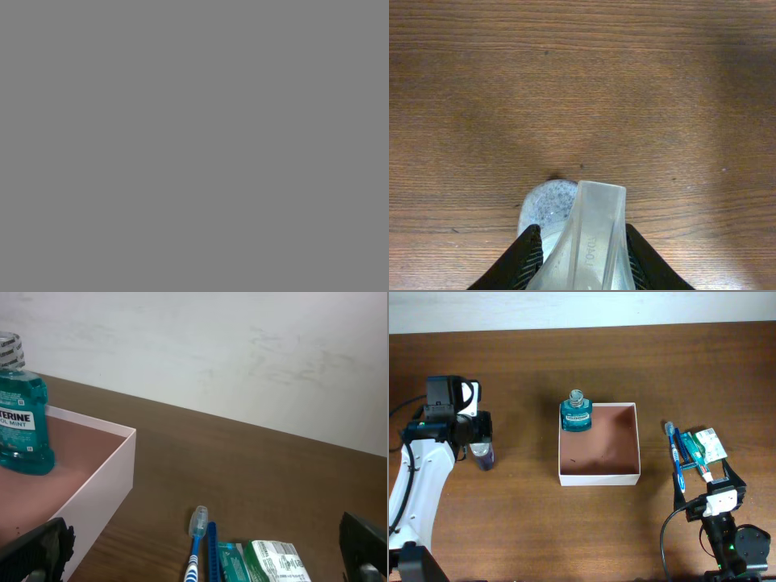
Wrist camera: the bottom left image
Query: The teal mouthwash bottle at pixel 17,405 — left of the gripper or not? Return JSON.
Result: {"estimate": true}
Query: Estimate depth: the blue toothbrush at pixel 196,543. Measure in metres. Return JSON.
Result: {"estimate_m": 0.293}
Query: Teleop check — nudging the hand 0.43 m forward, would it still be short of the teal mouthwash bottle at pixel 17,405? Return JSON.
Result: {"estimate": false}
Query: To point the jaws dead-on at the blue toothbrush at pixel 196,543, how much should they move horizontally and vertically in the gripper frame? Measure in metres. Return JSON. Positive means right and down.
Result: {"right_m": 0.001, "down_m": 0.161}
